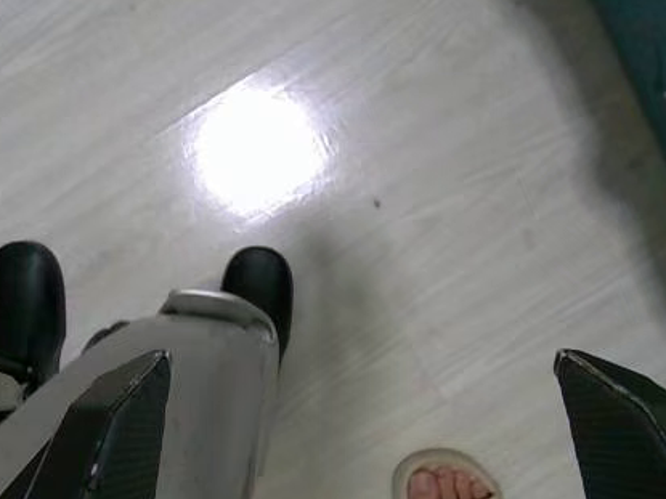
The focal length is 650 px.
<question>From the spot at pixel column 79, row 39, how far is the spot at pixel column 541, row 236?
A) 0.77 m
B) 0.47 m
C) 1.29 m</question>
<answer>B)</answer>
<question>From the spot at pixel column 389, row 207, how far is the spot at pixel column 329, row 16?
A) 0.18 m
B) 0.27 m
C) 0.39 m
D) 0.12 m</question>
<answer>A)</answer>
<question>From the spot at pixel column 572, row 363, how far is the spot at pixel column 13, row 114?
A) 0.86 m
B) 0.60 m</question>
<answer>B)</answer>
<question>Taking 1 m as the threshold, is the spot at pixel column 329, row 16 beyond it from the camera?
A) Yes
B) No</question>
<answer>B)</answer>
<question>Tell me if the spot at pixel column 572, row 363 is farther away than the spot at pixel column 79, row 39.
A) No
B) Yes</question>
<answer>A)</answer>
